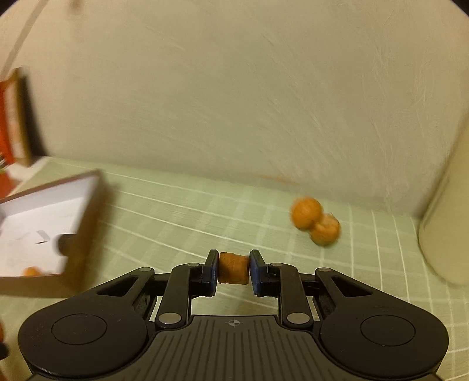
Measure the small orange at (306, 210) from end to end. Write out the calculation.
True size: about 4.0 cm
Endpoints: (293, 223), (318, 201)
Size in pixels = sqrt((318 - 293)^2 + (223 - 201)^2) = 33 px
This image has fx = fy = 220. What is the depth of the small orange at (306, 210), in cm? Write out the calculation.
Depth = focal length * true size / size in pixels = 220 * 4.0 / 33 = 26.7 cm
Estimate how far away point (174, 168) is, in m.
0.394
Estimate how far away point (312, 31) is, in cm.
18.9
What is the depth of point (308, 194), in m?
0.330
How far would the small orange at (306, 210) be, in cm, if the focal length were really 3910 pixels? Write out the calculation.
Depth = focal length * true size / size in pixels = 3910 * 4.0 / 33 = 473.9 cm
